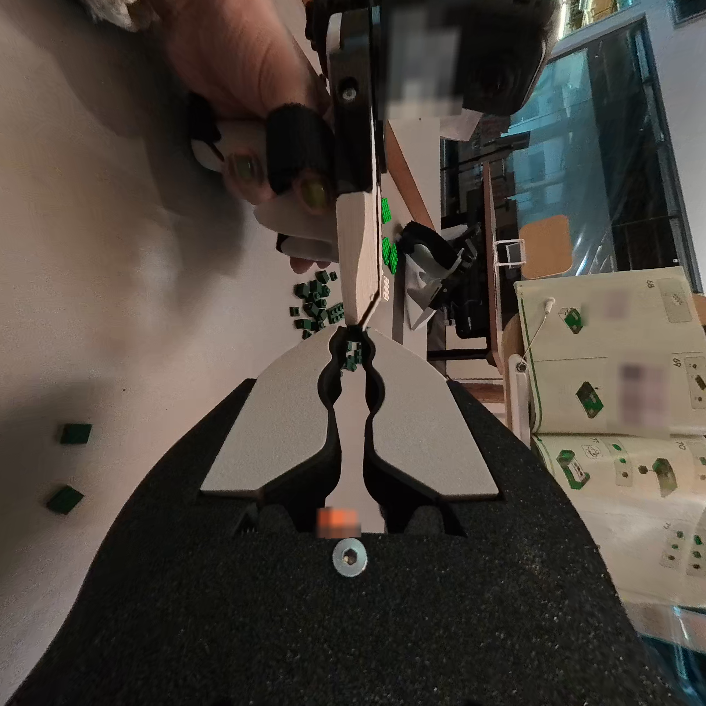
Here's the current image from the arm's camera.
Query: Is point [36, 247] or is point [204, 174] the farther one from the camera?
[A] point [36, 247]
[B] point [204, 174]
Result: B
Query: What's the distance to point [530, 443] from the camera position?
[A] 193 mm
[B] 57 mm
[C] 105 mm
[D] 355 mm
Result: D
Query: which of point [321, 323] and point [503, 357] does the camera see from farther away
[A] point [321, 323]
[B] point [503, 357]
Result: B
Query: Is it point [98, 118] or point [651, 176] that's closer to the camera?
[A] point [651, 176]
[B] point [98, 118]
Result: B
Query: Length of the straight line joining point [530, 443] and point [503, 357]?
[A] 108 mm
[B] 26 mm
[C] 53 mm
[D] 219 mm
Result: A
